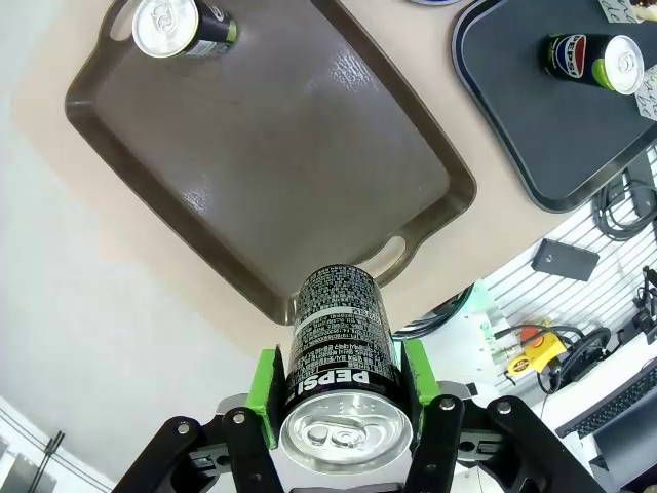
Question: Of the point at (648, 279) and the point at (517, 162), which sits deeper in the scene?
Answer: point at (648, 279)

Question: Estimate how far from the lens the point at (199, 51) is. Measure in cm.
Answer: 25.0

Question: Give me the depth of the point at (141, 152). Measure in cm.
Answer: 36.6

Question: distance from the point at (517, 162) to the point at (539, 291)? Measure in cm.
Answer: 37.4

Question: What distance is the point at (539, 291) from the camera at? Measure in cm.
Answer: 63.0

Question: Tell me the distance from the viewpoint to the point at (206, 138). Measure in cm.
Answer: 36.0

